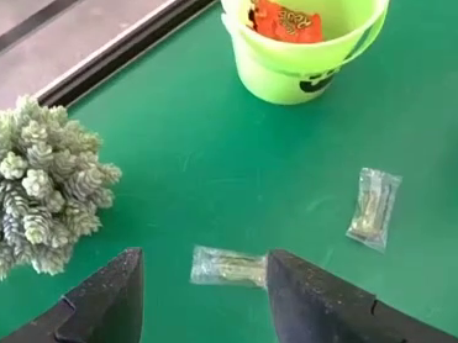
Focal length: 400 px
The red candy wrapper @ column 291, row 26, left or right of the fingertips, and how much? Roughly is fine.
12 cm right
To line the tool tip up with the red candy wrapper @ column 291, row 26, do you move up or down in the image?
up
